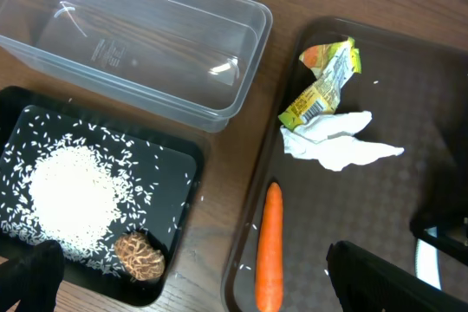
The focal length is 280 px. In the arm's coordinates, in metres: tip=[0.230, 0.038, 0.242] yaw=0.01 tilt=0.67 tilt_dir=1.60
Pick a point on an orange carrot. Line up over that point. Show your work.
Orange carrot: pixel (269, 247)
Spot straight below the gripper: (199, 227)
Error right in the picture ≈ 0.079 m
Error up in the picture ≈ -0.021 m
Picture right, in the arm's axes = (cos(yaw), sin(yaw)) = (cos(0.01), sin(0.01)) = (1.000, 0.010)
Picture up, in the arm's axes = (-sin(yaw), cos(yaw)) = (-0.010, 1.000)
Move = error right * picture right + error up * picture up = 0.079 * (1.000, 0.010) + (-0.021) * (-0.010, 1.000) = (0.079, -0.020) m
Target = tip + move = (0.230, 0.038) + (0.079, -0.020) = (0.309, 0.018) m
Distance to move = sqrt(0.079^2 + (-0.020)^2) = 0.081 m
Lined up before moving (within 0.02 m)? 0.081 >= 0.02, so no
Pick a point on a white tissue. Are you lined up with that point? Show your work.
White tissue: pixel (321, 141)
Spot straight below the gripper: (199, 227)
Error right in the picture ≈ 0.141 m
Error up in the picture ≈ 0.099 m
Picture right, in the arm's axes = (cos(yaw), sin(yaw)) = (cos(0.01), sin(0.01)) = (1.000, 0.010)
Picture up, in the arm's axes = (-sin(yaw), cos(yaw)) = (-0.010, 1.000)
Move = error right * picture right + error up * picture up = 0.141 * (1.000, 0.010) + 0.099 * (-0.010, 1.000) = (0.140, 0.100) m
Target = tip + move = (0.230, 0.038) + (0.140, 0.100) = (0.370, 0.138) m
Distance to move = sqrt(0.140^2 + 0.100^2) = 0.172 m
Lined up (within 0.02 m)? 0.172 >= 0.02, so no
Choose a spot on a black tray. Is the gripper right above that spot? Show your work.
Black tray: pixel (353, 204)
Spot straight below the gripper: (199, 227)
Error right in the picture ≈ 0.186 m
Error up in the picture ≈ 0.028 m
Picture right, in the arm's axes = (cos(yaw), sin(yaw)) = (cos(0.01), sin(0.01)) = (1.000, 0.010)
Picture up, in the arm's axes = (-sin(yaw), cos(yaw)) = (-0.010, 1.000)
Move = error right * picture right + error up * picture up = 0.186 * (1.000, 0.010) + 0.028 * (-0.010, 1.000) = (0.186, 0.030) m
Target = tip + move = (0.230, 0.038) + (0.186, 0.030) = (0.416, 0.068) m
Distance to move = sqrt(0.186^2 + 0.030^2) = 0.188 m
Lined up (within 0.02 m)? 0.188 >= 0.02, so no
